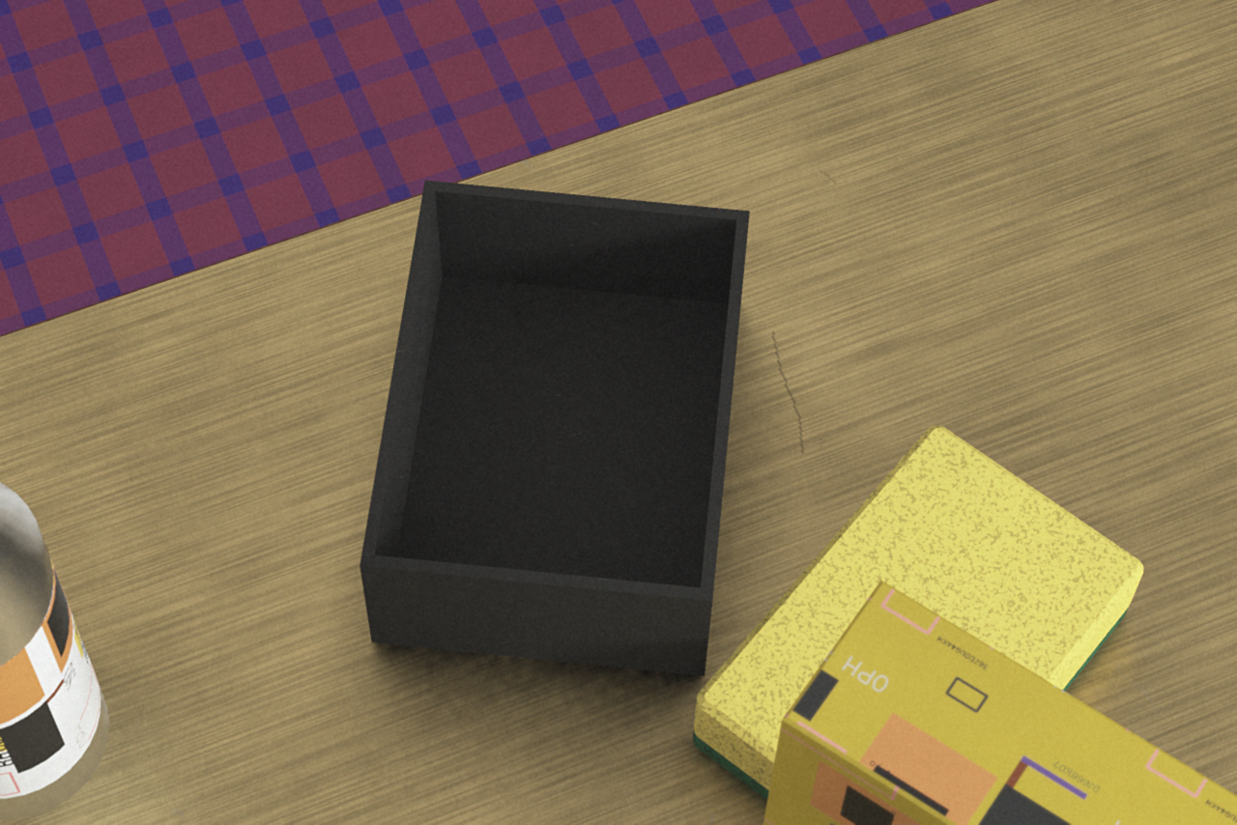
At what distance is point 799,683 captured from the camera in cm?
68.9

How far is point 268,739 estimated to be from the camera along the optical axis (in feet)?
2.33

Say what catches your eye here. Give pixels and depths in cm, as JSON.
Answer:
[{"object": "tray", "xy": [557, 429], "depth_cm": 75.4}]

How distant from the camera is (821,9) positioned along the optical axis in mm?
2006

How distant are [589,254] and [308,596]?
126mm

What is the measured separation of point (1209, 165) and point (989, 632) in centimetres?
19.0

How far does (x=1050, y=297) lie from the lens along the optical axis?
78.2 cm

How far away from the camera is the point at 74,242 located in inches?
74.51

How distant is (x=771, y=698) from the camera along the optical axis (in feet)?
2.25

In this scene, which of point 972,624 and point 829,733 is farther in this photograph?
point 972,624

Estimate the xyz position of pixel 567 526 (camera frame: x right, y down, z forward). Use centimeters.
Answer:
(-1.4, 3.2, 73.9)

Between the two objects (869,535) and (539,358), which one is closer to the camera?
(869,535)

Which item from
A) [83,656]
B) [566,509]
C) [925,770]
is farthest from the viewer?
[566,509]

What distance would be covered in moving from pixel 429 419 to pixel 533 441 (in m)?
0.03

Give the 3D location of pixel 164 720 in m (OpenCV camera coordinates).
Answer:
(-0.121, 0.082, 0.712)

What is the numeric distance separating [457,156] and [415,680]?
1244mm

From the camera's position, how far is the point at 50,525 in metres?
0.74

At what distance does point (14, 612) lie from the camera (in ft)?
2.01
